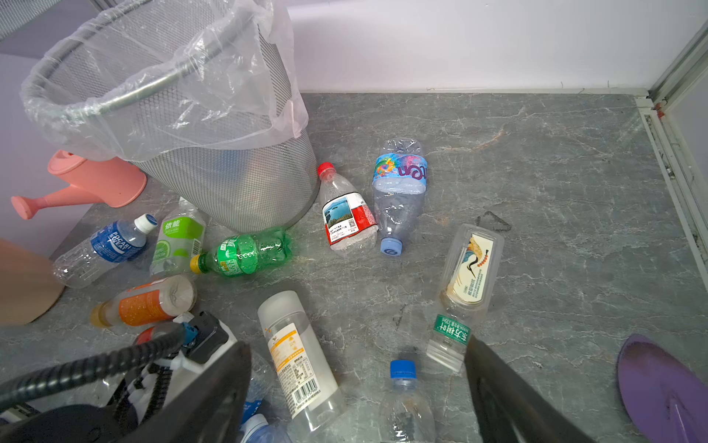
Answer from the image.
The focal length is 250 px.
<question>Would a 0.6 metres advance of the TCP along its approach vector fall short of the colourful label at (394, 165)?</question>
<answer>nope</answer>
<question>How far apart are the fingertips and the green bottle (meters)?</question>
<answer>0.332 metres</answer>
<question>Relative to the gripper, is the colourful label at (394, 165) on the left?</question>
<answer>nope</answer>
